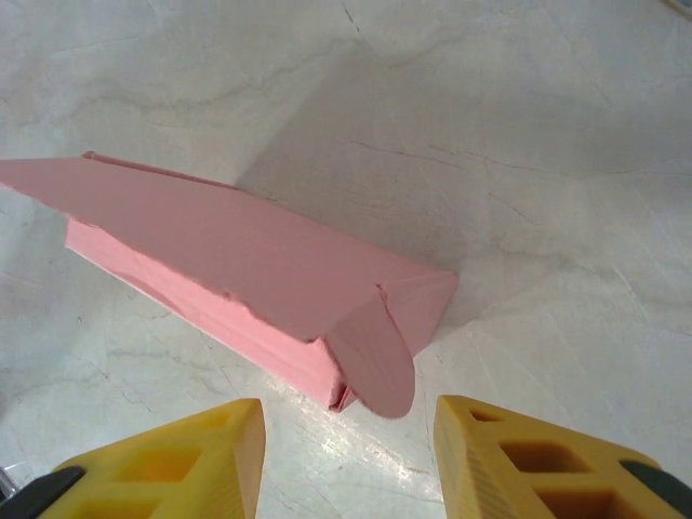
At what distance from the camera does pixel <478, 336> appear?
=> about 8.3 in
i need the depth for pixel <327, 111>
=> about 9.8 in
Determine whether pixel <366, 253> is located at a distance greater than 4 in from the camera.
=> yes
